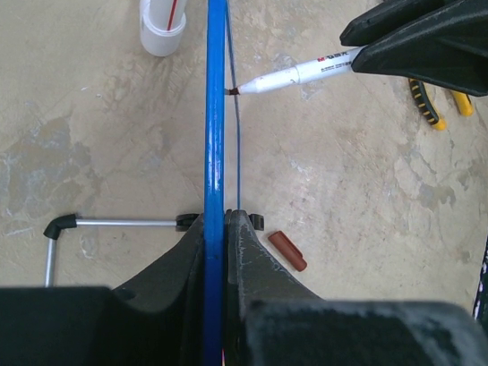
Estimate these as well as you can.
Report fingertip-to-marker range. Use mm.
88mm
